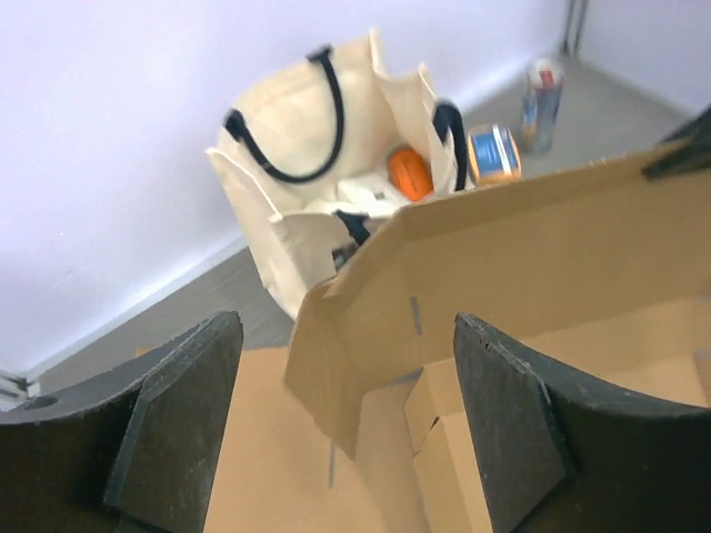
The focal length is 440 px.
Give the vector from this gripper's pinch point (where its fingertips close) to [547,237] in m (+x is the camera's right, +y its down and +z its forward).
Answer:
(0.122, -0.038, 0.121)

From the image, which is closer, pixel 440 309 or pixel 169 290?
pixel 440 309

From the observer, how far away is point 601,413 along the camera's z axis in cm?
6.2

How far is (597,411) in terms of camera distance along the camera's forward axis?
6.4 cm

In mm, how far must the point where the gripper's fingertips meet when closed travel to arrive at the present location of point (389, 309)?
169

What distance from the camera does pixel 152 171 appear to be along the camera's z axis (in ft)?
2.00

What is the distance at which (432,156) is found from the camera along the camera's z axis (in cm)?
52.1

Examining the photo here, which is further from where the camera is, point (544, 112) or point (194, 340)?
point (544, 112)

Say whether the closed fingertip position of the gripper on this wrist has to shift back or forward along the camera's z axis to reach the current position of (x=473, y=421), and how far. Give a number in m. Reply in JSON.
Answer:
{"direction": "back", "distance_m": 0.024}

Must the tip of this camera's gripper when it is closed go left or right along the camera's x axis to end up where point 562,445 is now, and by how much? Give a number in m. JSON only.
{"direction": "right", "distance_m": 0.038}

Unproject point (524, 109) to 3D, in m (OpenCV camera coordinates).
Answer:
(0.257, -0.243, 0.661)

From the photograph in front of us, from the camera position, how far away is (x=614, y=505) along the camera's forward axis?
0.06 meters

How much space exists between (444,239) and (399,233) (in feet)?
0.10

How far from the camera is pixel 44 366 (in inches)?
27.84

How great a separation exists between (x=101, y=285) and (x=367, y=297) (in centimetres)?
57.0

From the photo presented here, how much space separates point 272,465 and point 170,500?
0.49 metres

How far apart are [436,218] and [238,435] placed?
0.45m

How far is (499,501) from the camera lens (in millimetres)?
104

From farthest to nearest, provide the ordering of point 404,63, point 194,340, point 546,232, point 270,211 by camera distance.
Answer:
point 404,63
point 270,211
point 546,232
point 194,340

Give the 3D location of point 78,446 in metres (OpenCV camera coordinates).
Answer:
(-0.039, 0.025, 0.061)

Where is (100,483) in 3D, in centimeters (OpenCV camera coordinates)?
(-3.9, 3.3, 6.6)

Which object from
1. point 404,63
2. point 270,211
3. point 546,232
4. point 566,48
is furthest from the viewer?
point 566,48

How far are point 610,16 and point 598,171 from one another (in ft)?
2.45

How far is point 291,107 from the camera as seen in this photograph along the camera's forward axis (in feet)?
1.97

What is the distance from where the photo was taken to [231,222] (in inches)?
29.09

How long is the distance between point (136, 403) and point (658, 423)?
0.260 feet
